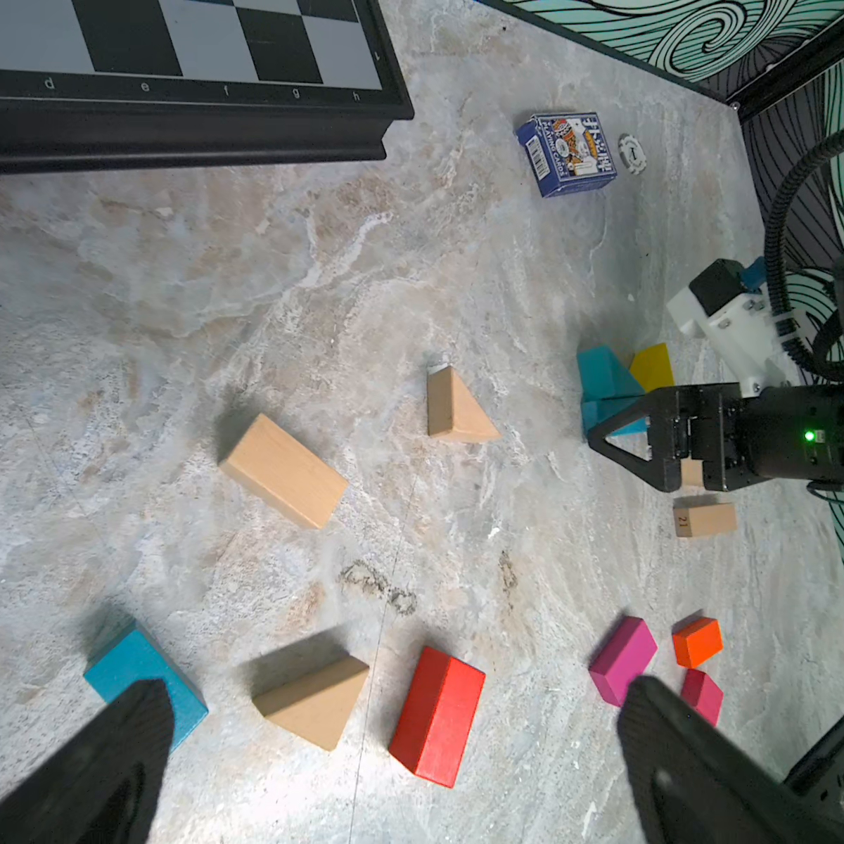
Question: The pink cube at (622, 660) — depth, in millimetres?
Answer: Estimated at 353 millimetres.

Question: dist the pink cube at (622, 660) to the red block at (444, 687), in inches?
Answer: Approximately 6.7 inches.

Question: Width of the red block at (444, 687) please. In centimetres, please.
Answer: Best guess: 3.9 centimetres.

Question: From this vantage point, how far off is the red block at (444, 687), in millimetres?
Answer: I'd estimate 265 millimetres.

